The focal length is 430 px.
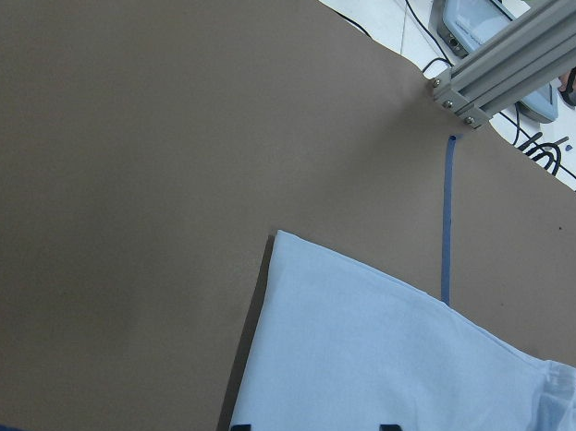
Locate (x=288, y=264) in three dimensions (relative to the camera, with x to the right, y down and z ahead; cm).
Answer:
(0.1, 3.3, 28.5)

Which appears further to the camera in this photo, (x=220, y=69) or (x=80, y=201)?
(x=220, y=69)

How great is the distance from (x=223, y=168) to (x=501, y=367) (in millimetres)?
283

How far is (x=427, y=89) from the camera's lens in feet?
1.481

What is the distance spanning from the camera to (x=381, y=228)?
344mm

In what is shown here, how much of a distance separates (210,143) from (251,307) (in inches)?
4.41

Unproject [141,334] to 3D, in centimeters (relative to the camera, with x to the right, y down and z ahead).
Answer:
(-7.6, 6.2, 22.3)

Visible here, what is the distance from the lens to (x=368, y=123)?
1.260 ft

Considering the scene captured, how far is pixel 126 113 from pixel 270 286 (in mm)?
140

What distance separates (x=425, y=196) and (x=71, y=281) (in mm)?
296

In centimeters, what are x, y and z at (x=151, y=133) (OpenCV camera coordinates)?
(-8.5, -5.1, 26.8)

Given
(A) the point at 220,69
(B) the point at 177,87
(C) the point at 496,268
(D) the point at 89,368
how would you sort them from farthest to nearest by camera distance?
(C) the point at 496,268 → (A) the point at 220,69 → (B) the point at 177,87 → (D) the point at 89,368

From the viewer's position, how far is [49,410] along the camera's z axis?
192mm

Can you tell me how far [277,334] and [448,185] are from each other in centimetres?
24.2

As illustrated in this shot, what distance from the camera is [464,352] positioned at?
343 mm

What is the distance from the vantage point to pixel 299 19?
1.264 ft

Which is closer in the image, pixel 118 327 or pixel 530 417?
pixel 118 327

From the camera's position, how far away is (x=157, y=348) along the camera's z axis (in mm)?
225

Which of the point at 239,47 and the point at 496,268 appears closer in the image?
the point at 239,47

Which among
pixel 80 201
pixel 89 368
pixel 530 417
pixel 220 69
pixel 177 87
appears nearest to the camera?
pixel 89 368

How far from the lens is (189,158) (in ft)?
0.905

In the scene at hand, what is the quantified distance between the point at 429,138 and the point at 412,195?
0.257 ft

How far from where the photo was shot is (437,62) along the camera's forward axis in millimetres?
703
